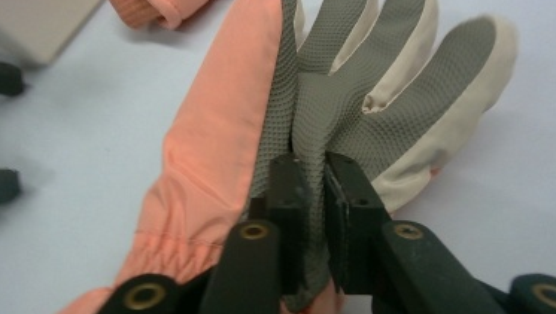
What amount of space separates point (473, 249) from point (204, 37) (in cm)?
19.3

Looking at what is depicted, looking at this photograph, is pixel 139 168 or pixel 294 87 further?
pixel 139 168

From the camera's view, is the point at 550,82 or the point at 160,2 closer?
the point at 550,82

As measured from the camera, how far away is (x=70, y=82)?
233mm

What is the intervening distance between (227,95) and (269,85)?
0.056 feet

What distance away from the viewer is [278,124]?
0.112 meters

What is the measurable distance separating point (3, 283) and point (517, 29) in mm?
296

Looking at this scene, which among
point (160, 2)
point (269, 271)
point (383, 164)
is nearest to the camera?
point (269, 271)

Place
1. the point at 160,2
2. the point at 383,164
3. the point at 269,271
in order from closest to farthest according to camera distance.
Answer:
the point at 269,271 → the point at 383,164 → the point at 160,2

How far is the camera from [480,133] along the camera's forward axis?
0.461 feet

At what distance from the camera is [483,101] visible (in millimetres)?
92

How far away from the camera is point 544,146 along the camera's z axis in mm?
131

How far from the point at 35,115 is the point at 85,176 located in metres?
0.079

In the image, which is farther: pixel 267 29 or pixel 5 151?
pixel 5 151

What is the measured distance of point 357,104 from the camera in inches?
4.22

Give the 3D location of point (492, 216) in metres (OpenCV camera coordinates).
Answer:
(0.085, 0.024, 0.126)

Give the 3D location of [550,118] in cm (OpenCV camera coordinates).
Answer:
(11.6, -1.7, 13.5)

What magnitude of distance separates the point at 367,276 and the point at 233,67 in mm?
80

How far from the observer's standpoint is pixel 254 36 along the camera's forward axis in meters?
0.107

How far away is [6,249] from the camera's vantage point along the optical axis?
182mm

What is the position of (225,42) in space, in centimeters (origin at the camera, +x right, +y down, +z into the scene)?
(-1.9, -4.2, 11.9)

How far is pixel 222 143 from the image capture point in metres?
0.118

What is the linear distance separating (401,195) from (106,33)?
24.7 cm
